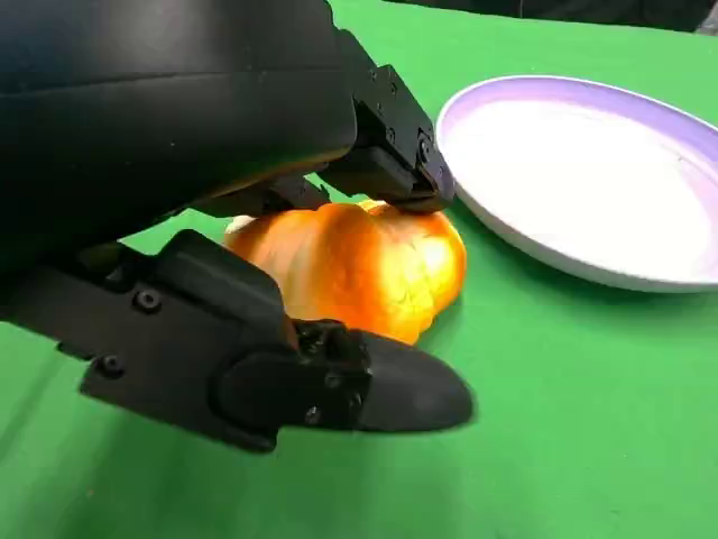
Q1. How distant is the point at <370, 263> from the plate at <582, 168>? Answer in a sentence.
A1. My estimate is 20.2cm.

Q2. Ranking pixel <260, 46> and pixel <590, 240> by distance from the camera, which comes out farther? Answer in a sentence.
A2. The more distant is pixel <590, 240>.

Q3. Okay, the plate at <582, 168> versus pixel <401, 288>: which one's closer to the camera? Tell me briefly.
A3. pixel <401, 288>

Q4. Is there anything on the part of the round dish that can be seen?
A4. No, the visible part of the dish is empty.

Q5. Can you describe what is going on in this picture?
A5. A black robotic gripper reaches in from the left, with its fingers around a lumpy orange object on a green surface. A round white plate with a pale purple rim sits to the right.

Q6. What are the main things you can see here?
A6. There is a black gripper, a lumpy orange object, a white and purple plate, and a green surface.

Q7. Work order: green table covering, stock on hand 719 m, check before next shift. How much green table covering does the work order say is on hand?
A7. The work order says 719 m is on hand.

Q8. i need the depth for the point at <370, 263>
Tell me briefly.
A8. Roughly 14.3cm from the viewpoint.

